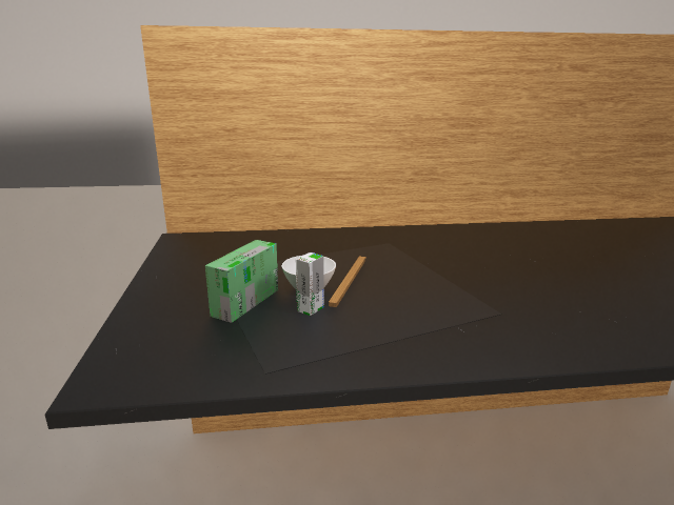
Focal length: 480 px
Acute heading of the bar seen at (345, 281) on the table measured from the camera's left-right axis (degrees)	74
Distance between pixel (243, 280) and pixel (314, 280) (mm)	132
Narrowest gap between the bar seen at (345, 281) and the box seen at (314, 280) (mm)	10
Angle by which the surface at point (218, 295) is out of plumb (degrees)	0
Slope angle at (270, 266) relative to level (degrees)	90
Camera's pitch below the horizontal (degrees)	21
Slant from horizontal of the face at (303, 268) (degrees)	90
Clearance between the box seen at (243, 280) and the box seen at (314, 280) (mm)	83
